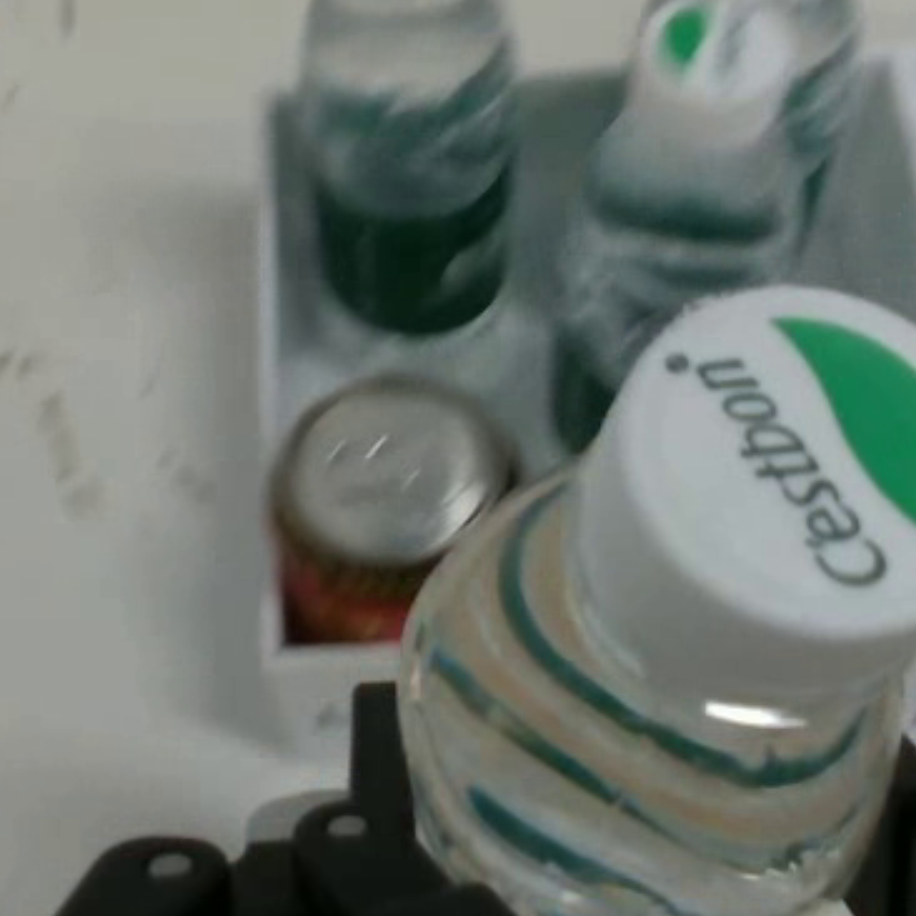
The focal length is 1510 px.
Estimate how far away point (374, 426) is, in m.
0.365
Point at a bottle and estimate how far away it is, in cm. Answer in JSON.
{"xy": [661, 752], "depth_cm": 14.6}
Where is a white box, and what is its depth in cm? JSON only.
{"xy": [311, 679], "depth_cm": 38.8}
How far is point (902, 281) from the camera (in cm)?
45.2
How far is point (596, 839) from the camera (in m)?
0.155
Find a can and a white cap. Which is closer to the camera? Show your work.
Can: pixel (376, 514), depth ≈ 35.6 cm
White cap: pixel (804, 499), depth ≈ 13.0 cm
Compare the depths: 13.0 < 35.6
Closer: white cap
